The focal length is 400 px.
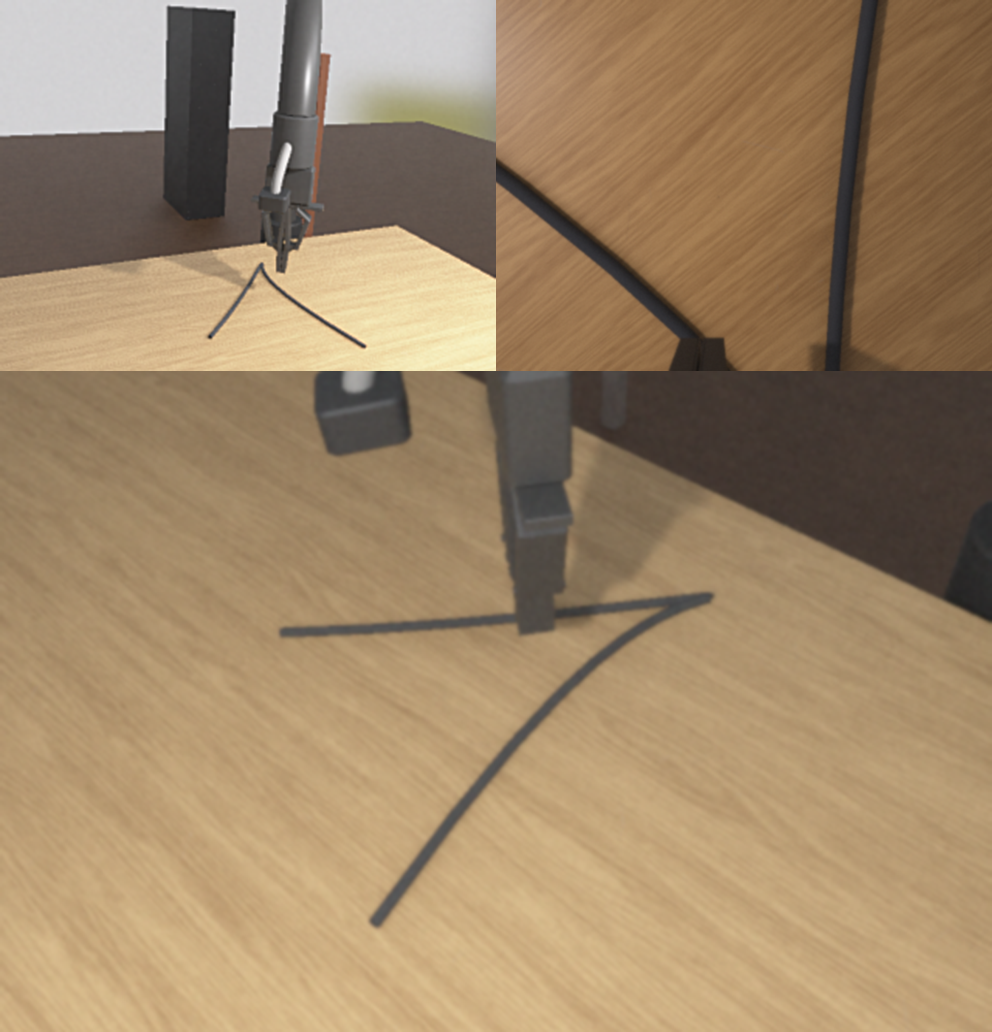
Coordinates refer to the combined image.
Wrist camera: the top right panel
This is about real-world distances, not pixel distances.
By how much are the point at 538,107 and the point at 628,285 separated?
0.291 ft

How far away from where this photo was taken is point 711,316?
186 mm

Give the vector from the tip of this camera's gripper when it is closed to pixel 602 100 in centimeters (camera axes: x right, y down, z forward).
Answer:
(-4.9, -9.8, 4.1)

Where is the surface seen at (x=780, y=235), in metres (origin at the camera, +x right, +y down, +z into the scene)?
(0.016, 0.023, 0.184)

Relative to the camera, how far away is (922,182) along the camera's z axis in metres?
0.185

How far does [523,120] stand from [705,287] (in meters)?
0.111

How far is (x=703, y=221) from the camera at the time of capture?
0.596ft

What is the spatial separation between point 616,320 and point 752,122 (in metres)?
0.110

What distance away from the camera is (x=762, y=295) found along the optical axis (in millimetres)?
186

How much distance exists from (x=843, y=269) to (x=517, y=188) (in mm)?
147

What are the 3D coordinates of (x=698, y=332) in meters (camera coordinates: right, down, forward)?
(-0.021, 0.068, 0.186)

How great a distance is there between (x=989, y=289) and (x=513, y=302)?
8.61 inches

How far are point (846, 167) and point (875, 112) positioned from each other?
28 millimetres

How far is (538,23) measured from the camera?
0.559 ft

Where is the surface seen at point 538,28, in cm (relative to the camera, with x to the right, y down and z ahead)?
(-8.9, -6.9, 17.1)

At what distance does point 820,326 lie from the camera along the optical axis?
0.188 m

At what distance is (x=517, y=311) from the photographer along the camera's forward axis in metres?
0.181

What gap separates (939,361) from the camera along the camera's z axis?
0.192m

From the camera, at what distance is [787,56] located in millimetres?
177
